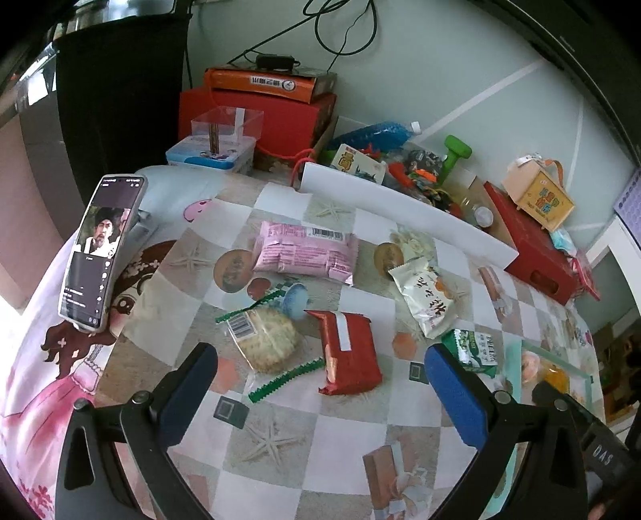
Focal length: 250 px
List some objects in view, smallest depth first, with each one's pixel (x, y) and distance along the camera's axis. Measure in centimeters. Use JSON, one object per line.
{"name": "red snack package", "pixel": [352, 367], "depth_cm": 18.2}
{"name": "round cracker package", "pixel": [266, 337], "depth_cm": 18.3}
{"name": "green snack packet", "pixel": [475, 351], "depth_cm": 21.8}
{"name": "pink snack package", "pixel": [290, 249], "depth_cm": 22.5}
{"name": "white snack packet", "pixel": [428, 299], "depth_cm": 24.9}
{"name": "orange cardboard box", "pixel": [304, 85], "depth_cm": 33.4}
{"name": "white open box", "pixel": [329, 183], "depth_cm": 33.9}
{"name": "clear plastic container", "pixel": [232, 124], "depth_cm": 38.5}
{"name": "clear plastic container", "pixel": [475, 214], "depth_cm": 41.3}
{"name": "green toy dumbbell", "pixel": [457, 149], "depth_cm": 45.9}
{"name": "blue plastic bottle", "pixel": [384, 137], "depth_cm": 47.2}

